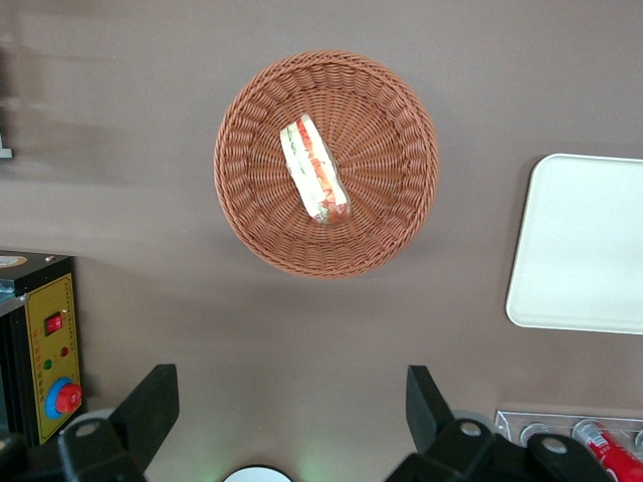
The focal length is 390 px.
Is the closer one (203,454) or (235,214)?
(235,214)

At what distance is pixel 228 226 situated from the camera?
58.4 cm

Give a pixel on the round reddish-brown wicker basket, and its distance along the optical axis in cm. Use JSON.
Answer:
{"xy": [402, 223], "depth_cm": 53.7}

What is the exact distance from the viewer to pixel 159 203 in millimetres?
578

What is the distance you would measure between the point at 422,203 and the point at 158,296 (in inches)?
16.79

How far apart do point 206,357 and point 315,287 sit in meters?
0.219

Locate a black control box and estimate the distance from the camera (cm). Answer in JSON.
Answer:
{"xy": [40, 341], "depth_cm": 52.9}

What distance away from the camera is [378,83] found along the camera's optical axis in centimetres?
48.9

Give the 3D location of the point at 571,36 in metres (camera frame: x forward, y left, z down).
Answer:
(0.518, -0.330, -0.280)

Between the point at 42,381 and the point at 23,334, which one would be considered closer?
the point at 23,334

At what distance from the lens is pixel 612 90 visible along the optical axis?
0.534m

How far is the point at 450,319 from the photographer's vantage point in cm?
61.8

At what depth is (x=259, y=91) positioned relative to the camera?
19.29 inches

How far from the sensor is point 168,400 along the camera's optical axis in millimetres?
141

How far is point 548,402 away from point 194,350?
23.48 inches

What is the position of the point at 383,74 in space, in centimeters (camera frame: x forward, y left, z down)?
(47.8, -7.3, -21.1)

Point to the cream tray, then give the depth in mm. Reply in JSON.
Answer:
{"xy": [588, 242], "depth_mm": 583}

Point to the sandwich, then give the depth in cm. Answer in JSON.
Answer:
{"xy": [312, 169], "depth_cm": 46.7}

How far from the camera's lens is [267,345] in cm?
63.2

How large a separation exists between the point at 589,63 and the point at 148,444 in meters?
0.657

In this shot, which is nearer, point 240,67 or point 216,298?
point 240,67
